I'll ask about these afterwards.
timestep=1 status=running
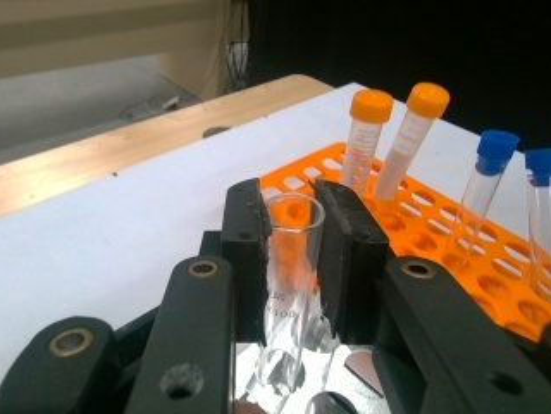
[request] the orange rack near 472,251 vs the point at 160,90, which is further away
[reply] point at 160,90
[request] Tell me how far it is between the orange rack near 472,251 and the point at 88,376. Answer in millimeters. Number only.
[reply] 248
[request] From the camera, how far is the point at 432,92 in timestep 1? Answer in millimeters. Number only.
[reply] 217
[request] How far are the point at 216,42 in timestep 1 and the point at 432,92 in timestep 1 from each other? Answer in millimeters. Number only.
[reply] 1692
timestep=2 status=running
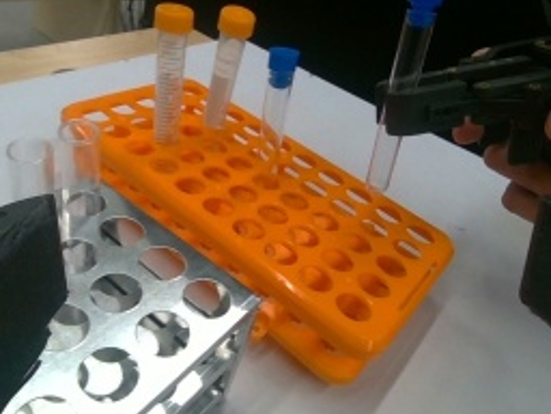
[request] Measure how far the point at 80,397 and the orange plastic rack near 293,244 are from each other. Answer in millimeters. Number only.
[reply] 141
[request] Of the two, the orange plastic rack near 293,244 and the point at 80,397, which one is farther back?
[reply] orange plastic rack near 293,244
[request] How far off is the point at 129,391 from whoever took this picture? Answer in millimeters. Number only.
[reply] 140
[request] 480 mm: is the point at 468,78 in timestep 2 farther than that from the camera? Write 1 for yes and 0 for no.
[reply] 0
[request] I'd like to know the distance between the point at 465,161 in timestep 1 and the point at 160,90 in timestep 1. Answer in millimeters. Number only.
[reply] 1889
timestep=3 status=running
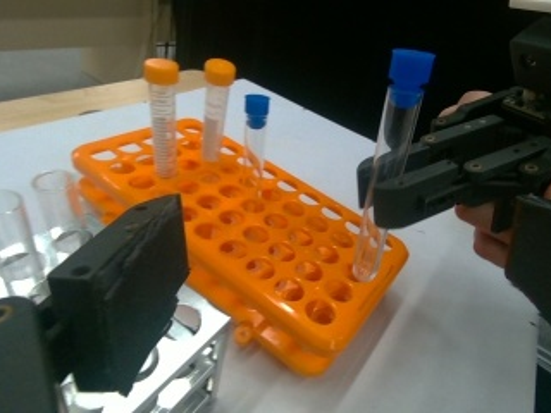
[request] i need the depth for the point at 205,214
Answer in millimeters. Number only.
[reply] 262
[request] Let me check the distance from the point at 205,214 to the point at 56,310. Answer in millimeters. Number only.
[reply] 195
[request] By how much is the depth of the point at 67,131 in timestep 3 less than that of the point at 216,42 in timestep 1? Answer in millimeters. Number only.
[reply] 1313
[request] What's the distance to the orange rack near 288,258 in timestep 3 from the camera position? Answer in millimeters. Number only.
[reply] 250
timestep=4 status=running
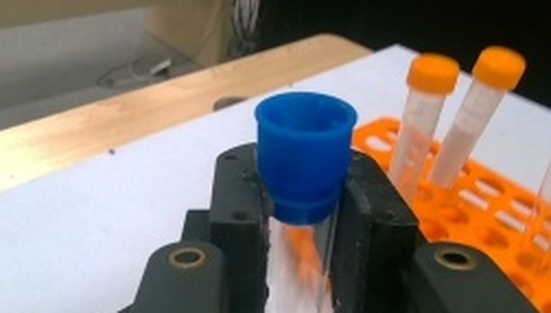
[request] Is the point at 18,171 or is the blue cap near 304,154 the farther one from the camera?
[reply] point at 18,171
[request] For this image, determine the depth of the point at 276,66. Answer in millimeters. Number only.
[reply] 558
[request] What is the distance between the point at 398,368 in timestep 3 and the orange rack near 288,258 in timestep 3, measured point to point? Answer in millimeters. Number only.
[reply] 107
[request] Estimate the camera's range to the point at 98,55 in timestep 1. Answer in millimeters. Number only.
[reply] 1416
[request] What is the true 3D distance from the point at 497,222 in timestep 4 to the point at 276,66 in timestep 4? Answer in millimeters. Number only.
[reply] 346
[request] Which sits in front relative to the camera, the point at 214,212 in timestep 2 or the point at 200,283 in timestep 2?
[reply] point at 200,283 in timestep 2
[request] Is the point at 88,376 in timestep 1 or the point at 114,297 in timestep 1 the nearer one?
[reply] point at 88,376 in timestep 1
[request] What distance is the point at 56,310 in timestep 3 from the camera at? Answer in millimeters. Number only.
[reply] 67
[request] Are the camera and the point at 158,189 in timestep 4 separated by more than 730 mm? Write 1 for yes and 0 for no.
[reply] 0
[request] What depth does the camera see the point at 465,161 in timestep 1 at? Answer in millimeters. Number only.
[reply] 431
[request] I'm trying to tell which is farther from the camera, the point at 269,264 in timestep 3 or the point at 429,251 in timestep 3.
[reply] point at 429,251 in timestep 3
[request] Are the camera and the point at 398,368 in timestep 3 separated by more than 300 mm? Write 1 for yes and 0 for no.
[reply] 0
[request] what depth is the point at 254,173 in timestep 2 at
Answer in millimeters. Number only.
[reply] 295
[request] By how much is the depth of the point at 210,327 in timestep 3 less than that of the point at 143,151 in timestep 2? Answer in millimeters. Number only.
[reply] 126
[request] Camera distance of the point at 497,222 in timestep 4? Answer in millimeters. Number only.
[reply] 266
